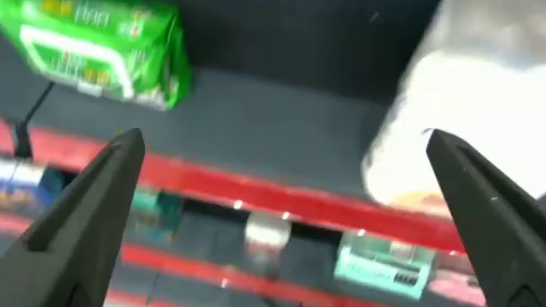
Under 20 cm from the camera, the green pack at (92,39)? True or false? If something is missing from the image, reply "not visible".
Answer: false
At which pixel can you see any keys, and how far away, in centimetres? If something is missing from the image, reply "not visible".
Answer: not visible
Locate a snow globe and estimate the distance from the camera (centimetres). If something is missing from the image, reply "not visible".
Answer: not visible
